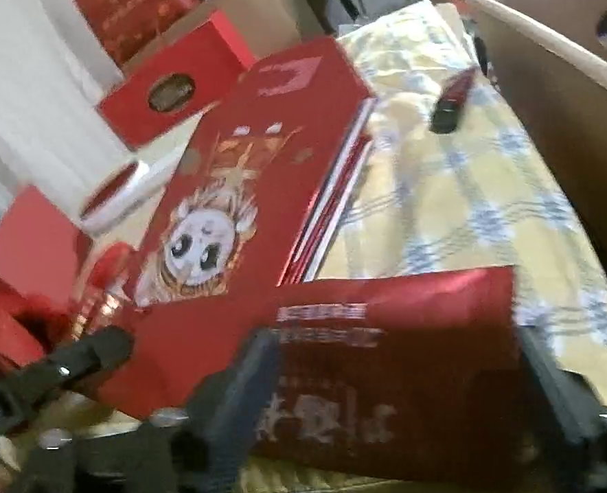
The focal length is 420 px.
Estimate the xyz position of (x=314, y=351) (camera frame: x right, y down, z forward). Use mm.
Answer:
(2, 31, 123)

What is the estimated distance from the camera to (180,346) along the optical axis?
0.563ft

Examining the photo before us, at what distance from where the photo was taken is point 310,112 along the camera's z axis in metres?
0.213

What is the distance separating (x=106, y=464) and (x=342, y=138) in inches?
6.25

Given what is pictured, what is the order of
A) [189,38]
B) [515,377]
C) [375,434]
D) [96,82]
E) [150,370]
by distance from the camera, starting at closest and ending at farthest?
[515,377] → [375,434] → [150,370] → [189,38] → [96,82]

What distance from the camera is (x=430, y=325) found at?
102 mm

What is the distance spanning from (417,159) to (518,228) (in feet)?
0.234

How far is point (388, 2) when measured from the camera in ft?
3.375

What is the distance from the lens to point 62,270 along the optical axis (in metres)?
0.354

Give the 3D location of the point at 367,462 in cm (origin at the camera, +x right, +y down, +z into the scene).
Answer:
(1.6, 6.3, 11.1)

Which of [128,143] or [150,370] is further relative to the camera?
[128,143]

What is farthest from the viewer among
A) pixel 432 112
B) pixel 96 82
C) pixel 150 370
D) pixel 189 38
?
pixel 96 82

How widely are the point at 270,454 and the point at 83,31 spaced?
933 millimetres

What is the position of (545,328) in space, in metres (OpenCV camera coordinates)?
(0.069, 0.025, 0.106)

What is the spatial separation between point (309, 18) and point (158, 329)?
0.894 m

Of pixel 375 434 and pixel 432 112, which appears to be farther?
pixel 432 112

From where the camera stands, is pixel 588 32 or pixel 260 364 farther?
pixel 588 32

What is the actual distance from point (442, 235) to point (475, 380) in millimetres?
67

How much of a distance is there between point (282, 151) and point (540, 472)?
17.9cm

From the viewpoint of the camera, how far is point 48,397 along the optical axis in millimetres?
165

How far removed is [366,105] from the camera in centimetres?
18.8

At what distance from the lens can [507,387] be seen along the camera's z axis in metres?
0.090

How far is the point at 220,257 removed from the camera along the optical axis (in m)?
0.198
